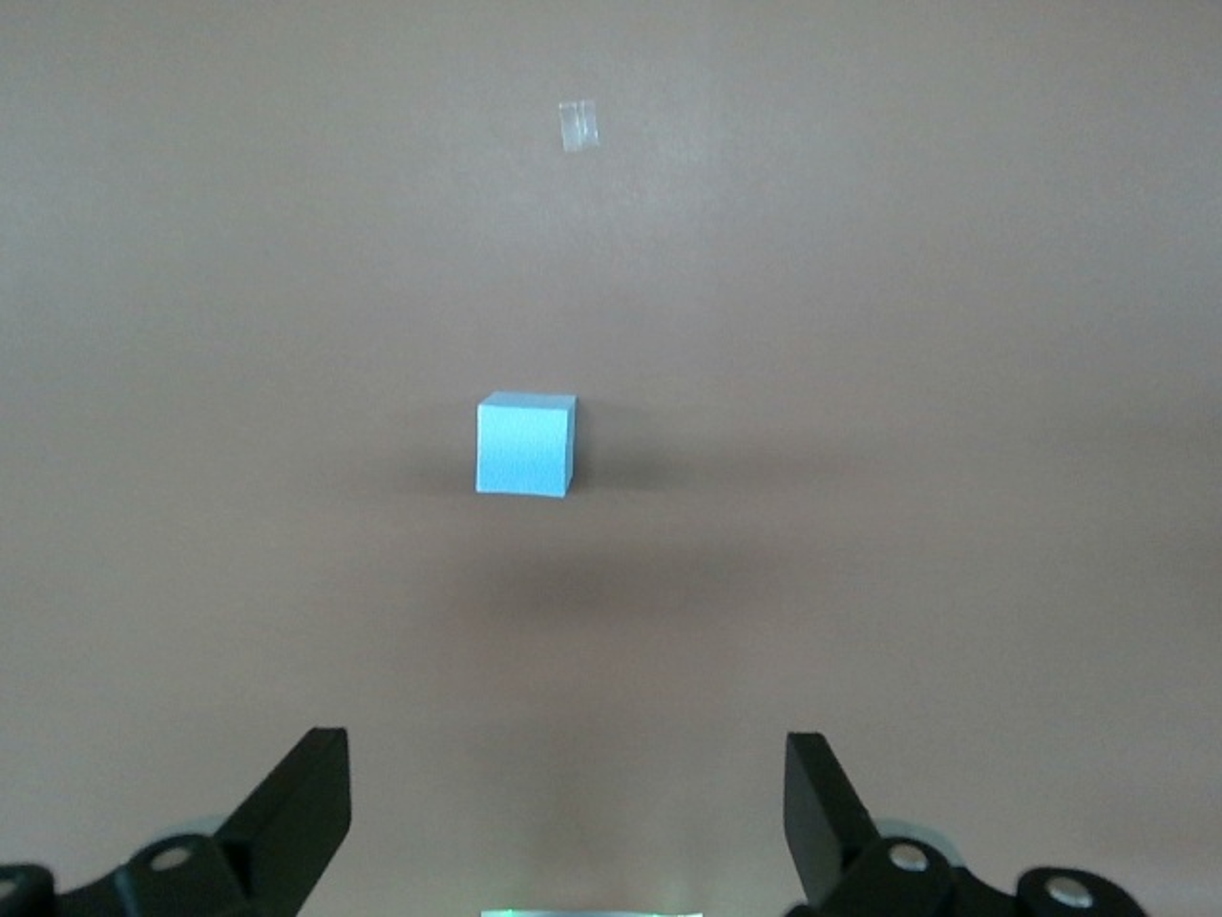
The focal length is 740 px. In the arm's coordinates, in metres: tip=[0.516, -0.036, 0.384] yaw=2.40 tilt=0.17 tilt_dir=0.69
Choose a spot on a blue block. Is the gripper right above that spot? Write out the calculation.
Blue block: at (526, 444)
Spot straight below the gripper: (615, 415)
Gap right in the image: about -0.055 m
Gap up in the image: about -0.005 m
Image right, in the arm's axes = (cos(yaw), sin(yaw)) = (cos(2.40), sin(2.40)) = (-0.737, 0.675)
Image up, in the arm's axes = (-sin(yaw), cos(yaw)) = (-0.675, -0.737)
Move = gap right * image right + gap up * image up = -0.055 * (-0.737, 0.675) + (-0.005) * (-0.675, -0.737) = (0.044, -0.033) m
New position = tip + move = (0.516, -0.036) + (0.044, -0.033) = (0.560, -0.069) m
Length of the move = sqrt(0.044^2 + (-0.033)^2) = 0.055 m
Lined up (within 0.02 m)? 0.055 >= 0.02, so no
